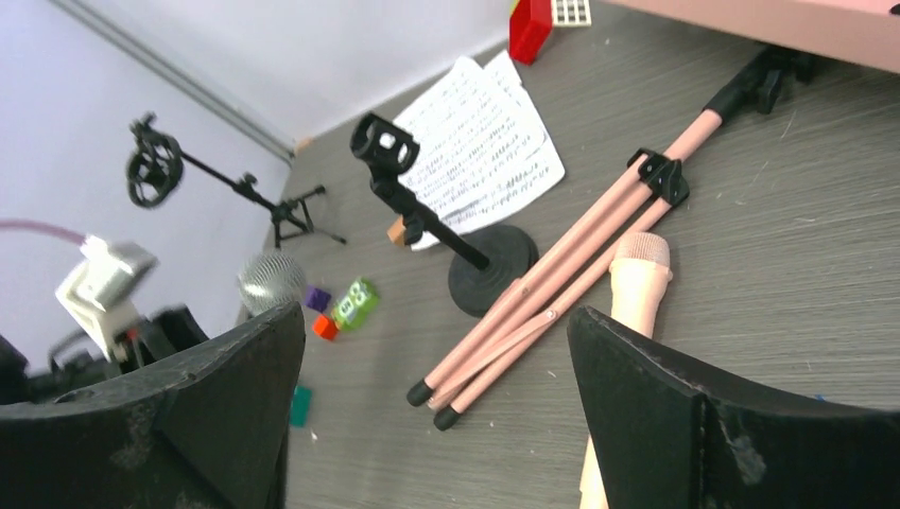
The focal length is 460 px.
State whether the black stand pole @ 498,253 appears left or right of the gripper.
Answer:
Right for the black stand pole @ 498,253.
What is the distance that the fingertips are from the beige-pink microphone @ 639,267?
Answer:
About 272 mm from the beige-pink microphone @ 639,267.
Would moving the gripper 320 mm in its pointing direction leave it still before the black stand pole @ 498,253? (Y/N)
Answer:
N.
